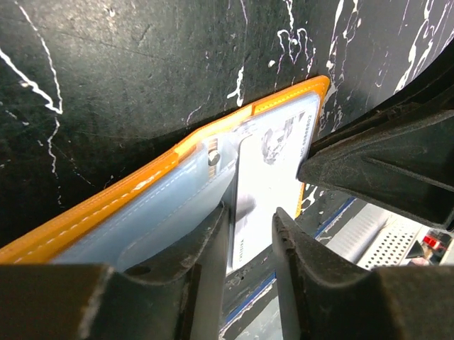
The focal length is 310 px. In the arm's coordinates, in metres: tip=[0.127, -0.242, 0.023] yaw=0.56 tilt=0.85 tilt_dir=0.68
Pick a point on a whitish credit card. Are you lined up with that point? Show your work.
Whitish credit card: at (271, 178)
Going straight down, the gripper lands at: (243, 205)
Error right in the picture ≈ 0.021 m
Error up in the picture ≈ 0.005 m
Picture right, in the arm's axes = (cos(yaw), sin(yaw)) = (cos(0.56), sin(0.56)) = (0.847, 0.531)
Picture up, in the arm's axes = (-sin(yaw), cos(yaw)) = (-0.531, 0.847)
Move = error right × picture right + error up × picture up = 0.021 × (0.847, 0.531) + 0.005 × (-0.531, 0.847) = (0.015, 0.015) m
Goal = tip + move = (0.127, -0.242) + (0.015, 0.015) = (0.142, -0.227) m
Length of the move = √(0.015² + 0.015²) = 0.021 m
Lined up (within 0.02 m)? 0.021 ≥ 0.02, so no
